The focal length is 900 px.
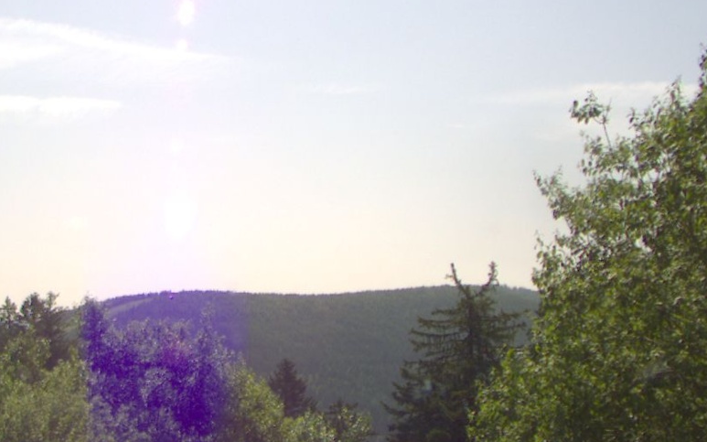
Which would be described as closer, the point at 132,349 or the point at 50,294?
the point at 132,349

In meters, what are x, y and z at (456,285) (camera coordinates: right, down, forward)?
(6.58, 4.20, 62.03)

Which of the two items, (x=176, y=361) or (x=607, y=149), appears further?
(x=176, y=361)

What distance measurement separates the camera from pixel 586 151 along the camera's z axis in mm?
10554

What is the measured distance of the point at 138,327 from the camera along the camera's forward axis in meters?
18.8

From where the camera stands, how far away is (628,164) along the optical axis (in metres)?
10.6

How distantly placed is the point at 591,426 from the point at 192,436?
828 cm

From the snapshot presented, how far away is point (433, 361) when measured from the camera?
62.3m

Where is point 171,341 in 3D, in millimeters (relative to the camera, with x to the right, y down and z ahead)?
(-3803, 2403, 18637)

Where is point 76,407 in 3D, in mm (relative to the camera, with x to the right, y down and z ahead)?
(-5150, 3323, 16069)

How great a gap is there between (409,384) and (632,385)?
4999 cm

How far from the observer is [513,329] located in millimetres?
62783

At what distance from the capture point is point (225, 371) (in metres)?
17.3

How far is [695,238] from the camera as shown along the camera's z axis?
33.9 feet

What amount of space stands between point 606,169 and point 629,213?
669mm

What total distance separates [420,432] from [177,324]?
3915cm

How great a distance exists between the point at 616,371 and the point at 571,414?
4.01 feet

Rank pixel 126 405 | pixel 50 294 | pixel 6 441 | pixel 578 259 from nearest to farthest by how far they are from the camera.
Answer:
pixel 578 259
pixel 6 441
pixel 126 405
pixel 50 294

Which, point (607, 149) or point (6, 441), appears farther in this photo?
point (6, 441)

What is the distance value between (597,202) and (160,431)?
10.0m

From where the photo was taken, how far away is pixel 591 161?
12841mm

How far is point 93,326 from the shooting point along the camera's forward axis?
18118 millimetres

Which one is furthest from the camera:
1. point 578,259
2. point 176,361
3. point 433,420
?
point 433,420
